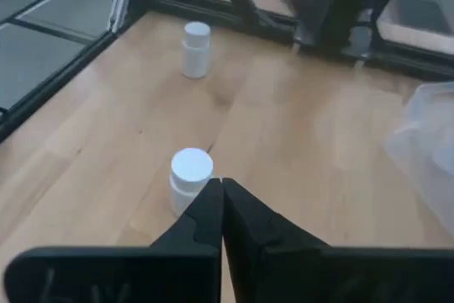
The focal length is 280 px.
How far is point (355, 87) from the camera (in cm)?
42.9
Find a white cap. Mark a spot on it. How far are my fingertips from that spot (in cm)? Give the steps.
Where the fingertips would meet: at (218, 197), depth ~ 10.9 cm
White cap: at (197, 29), depth ~ 37.4 cm
Forward = object depth - fingertip depth = 37.4 - 10.9 = 26.5 cm
Right of the fingertips ~ -0.3 cm
Down from the fingertips ~ -18.5 cm
Total distance = sqrt(forward**2 + right**2 + down**2) = sqrt(26.5**2 + (-0.3)**2 + (-18.5)**2) = 32.3 cm
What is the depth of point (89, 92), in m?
0.384
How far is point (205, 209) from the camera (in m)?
0.077
